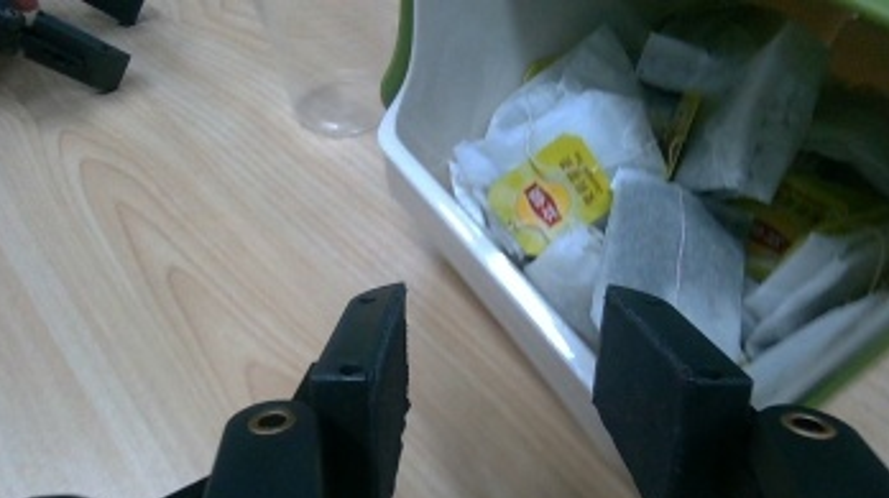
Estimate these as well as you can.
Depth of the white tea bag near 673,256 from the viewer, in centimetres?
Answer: Looks like 14.9 cm.
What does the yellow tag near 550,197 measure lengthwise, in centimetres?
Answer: It measures roughly 3.2 cm.
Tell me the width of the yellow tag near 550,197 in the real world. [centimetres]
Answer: I'd estimate 2.2 cm.
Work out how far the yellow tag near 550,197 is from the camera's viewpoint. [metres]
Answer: Looks like 0.160 m.
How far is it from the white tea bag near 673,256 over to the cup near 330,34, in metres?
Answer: Looks like 0.162 m.
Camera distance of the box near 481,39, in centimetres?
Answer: The box near 481,39 sits about 16.7 cm away.
